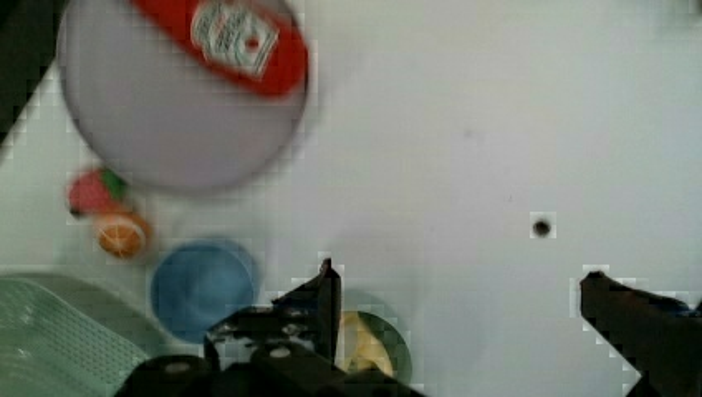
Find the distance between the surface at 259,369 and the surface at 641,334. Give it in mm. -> 105 mm
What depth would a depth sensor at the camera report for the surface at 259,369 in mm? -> 97 mm
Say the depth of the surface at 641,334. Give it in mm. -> 139 mm
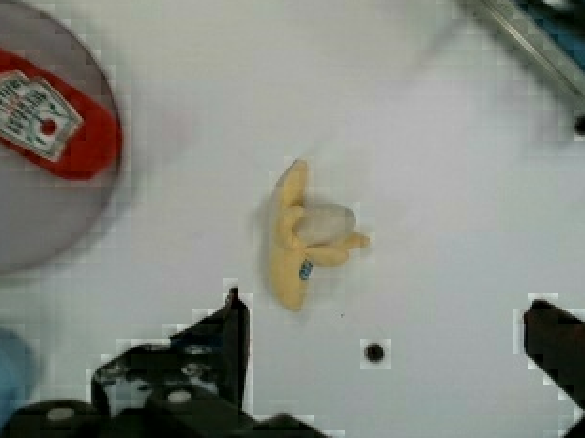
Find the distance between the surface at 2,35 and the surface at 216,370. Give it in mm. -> 464 mm
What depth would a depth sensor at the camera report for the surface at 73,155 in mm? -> 467 mm
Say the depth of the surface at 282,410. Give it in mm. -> 514 mm
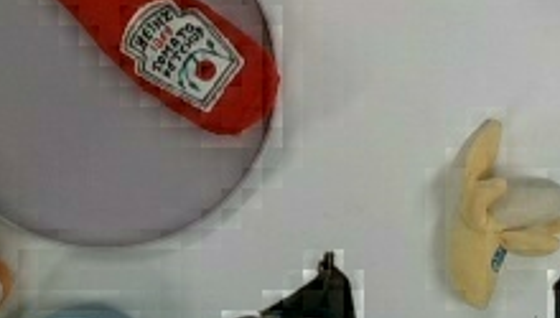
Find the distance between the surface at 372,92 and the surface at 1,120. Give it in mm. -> 273 mm
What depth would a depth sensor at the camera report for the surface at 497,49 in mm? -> 575 mm
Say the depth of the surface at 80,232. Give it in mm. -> 573 mm
